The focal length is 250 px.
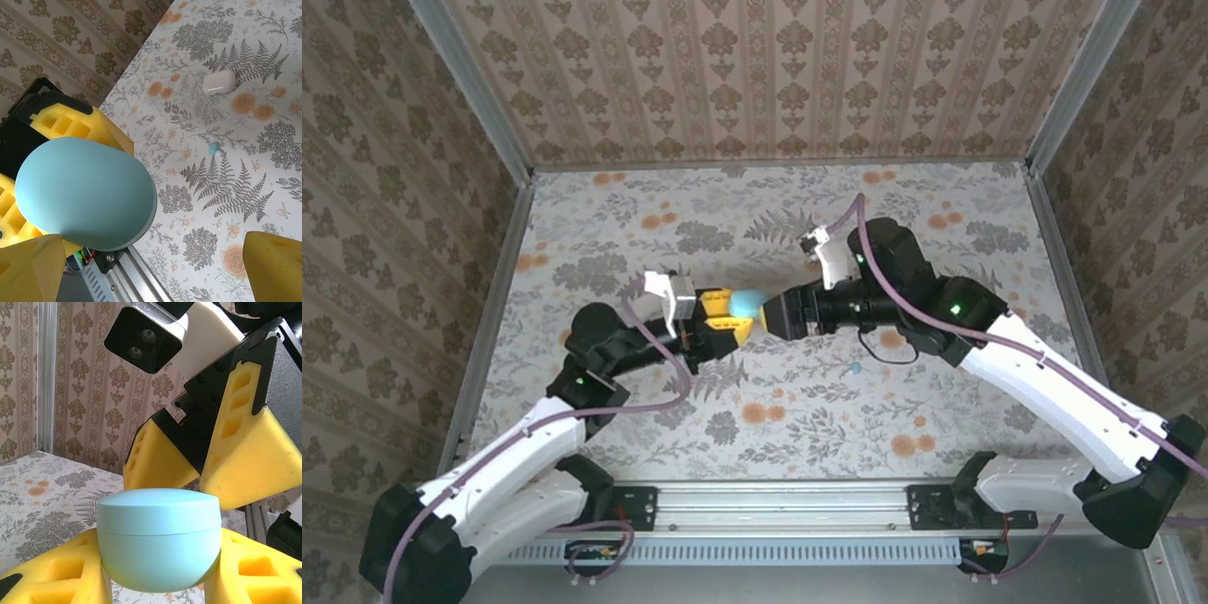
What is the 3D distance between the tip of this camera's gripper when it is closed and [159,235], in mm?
353

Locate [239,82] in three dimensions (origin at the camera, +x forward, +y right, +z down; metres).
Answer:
(0.439, 0.159, -0.123)

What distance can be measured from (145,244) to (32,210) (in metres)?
0.37

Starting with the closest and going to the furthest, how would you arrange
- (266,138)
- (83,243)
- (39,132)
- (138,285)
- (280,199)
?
(83,243)
(39,132)
(280,199)
(266,138)
(138,285)

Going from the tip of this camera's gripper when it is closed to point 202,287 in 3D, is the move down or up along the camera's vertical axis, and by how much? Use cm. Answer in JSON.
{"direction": "down", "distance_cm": 16.4}

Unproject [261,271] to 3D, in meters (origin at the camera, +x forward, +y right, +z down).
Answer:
(0.080, 0.036, 0.040)

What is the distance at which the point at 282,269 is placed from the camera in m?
0.07

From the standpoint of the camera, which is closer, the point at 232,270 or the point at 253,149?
the point at 232,270

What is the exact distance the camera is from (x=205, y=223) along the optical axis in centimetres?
38.6

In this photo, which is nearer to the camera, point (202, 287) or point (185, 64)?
point (202, 287)

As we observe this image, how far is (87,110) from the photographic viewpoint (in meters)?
0.13

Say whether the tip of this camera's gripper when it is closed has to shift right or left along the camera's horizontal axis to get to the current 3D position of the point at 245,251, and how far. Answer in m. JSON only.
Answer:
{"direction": "right", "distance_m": 0.035}

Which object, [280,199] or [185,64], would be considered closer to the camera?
[280,199]

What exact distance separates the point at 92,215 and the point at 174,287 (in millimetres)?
350

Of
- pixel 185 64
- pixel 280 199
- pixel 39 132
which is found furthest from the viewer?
pixel 185 64

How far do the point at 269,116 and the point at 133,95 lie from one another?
327 mm

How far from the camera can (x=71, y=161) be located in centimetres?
9.5

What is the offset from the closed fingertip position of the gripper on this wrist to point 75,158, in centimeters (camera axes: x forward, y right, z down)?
(0.3, -3.1, -3.3)

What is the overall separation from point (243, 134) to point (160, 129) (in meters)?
0.17

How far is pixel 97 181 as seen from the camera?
0.302 ft

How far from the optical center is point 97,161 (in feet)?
0.31

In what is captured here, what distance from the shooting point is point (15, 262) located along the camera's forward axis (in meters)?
0.07

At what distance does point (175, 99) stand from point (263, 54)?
0.597 ft

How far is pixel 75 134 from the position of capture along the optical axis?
0.13 metres

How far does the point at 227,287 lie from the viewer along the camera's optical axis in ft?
1.10

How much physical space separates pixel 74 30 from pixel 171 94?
31.0cm

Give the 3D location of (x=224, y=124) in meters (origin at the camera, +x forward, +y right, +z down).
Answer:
(0.427, 0.128, -0.046)
